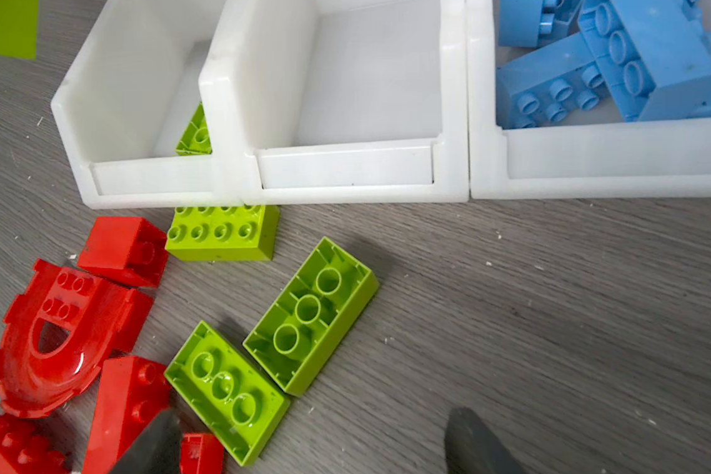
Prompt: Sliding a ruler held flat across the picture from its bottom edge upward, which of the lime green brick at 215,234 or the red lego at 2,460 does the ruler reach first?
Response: the red lego

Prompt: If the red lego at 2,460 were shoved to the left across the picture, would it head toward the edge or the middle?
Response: the edge

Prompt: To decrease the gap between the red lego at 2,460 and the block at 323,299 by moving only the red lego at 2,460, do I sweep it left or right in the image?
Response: right

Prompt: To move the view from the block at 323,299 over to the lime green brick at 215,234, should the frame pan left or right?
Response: left

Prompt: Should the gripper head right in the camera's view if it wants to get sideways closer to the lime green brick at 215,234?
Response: no

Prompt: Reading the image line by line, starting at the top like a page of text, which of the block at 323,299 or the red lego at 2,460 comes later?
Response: the red lego

